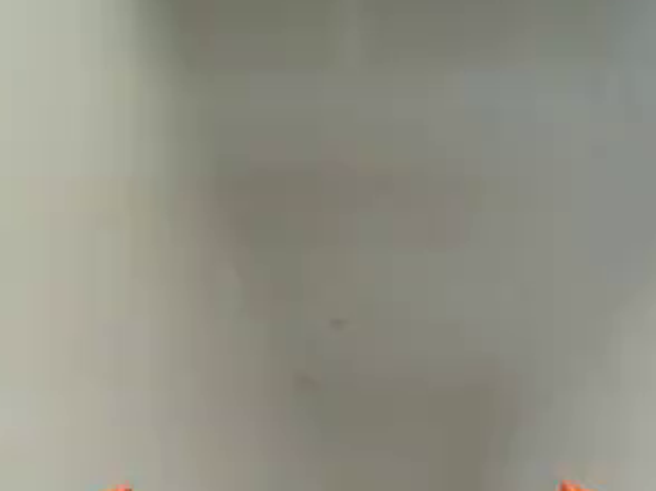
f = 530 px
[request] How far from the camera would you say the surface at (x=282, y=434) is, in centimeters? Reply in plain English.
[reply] The surface at (x=282, y=434) is at a depth of 31 cm.
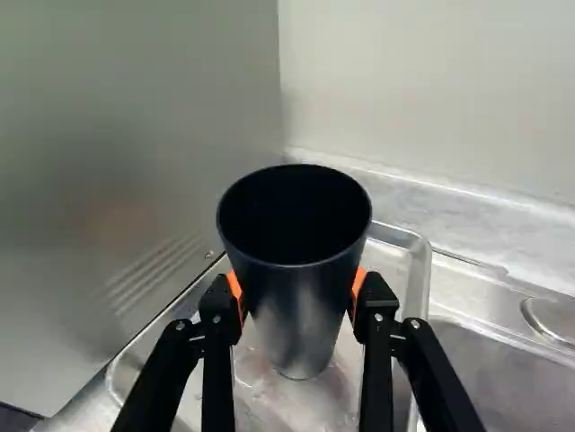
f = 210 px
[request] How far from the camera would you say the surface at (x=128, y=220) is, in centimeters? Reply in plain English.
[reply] The surface at (x=128, y=220) is at a depth of 16 cm.
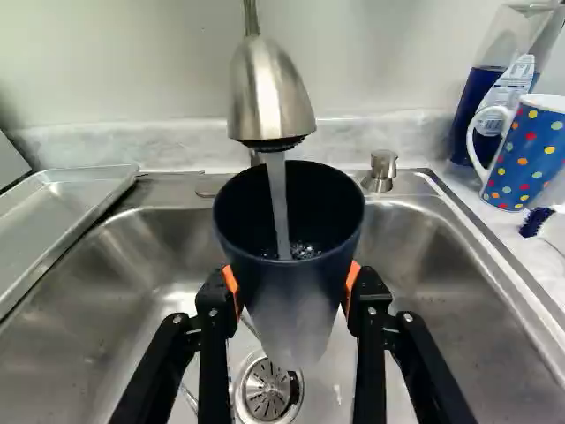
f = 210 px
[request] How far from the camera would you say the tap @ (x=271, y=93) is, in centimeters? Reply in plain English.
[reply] The tap @ (x=271, y=93) is at a depth of 11 cm.
